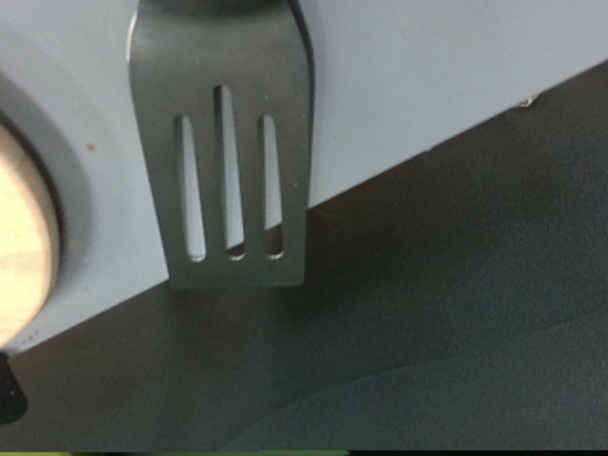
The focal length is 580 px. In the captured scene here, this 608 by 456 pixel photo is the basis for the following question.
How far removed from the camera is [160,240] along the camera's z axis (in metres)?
0.173

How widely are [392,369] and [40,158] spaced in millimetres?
205

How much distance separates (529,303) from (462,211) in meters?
0.074

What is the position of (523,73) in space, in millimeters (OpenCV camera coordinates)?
(53, -38, 146)

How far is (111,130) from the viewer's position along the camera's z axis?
0.150 meters

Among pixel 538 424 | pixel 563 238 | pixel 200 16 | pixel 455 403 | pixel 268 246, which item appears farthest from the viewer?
pixel 563 238

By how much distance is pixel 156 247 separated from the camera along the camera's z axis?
17.4 centimetres

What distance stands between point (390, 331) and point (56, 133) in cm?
21.3

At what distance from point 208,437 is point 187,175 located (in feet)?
0.721

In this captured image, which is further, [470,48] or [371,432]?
[371,432]

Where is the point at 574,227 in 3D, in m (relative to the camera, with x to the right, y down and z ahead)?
(0.140, 0.001, 0.314)

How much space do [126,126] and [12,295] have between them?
0.182 ft

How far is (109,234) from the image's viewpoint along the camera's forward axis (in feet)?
0.557

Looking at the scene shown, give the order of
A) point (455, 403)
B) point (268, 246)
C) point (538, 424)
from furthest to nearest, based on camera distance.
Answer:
1. point (455, 403)
2. point (538, 424)
3. point (268, 246)

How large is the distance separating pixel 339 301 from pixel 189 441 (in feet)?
0.390

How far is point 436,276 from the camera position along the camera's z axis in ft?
1.075

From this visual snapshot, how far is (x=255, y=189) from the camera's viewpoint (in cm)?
16.1

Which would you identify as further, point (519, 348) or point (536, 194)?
point (536, 194)

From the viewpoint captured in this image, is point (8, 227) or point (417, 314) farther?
point (417, 314)

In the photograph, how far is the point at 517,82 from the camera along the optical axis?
0.148 metres

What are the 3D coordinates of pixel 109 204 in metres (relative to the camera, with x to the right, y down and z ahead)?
(-0.057, -0.006, 0.163)

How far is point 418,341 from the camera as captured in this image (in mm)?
304

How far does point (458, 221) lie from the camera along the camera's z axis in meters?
0.344
